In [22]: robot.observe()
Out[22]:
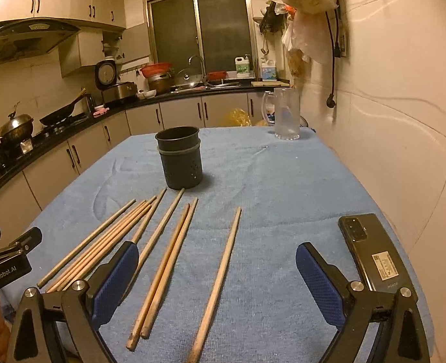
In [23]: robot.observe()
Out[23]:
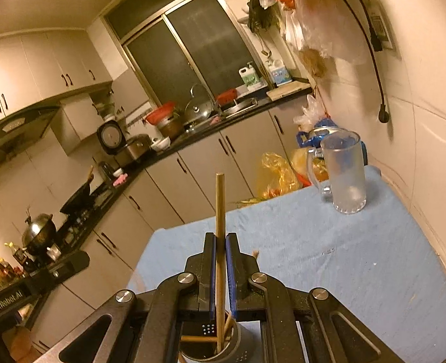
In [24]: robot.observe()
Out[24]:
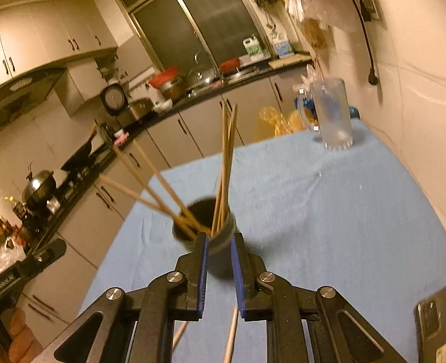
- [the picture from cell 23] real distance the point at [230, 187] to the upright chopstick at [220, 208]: 1466 millimeters
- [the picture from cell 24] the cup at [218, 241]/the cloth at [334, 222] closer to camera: The cup
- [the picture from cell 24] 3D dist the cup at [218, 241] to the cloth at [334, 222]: 183 millimeters
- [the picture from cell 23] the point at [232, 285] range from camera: 77 millimeters
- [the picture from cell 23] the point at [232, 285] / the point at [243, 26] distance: 1892 millimeters
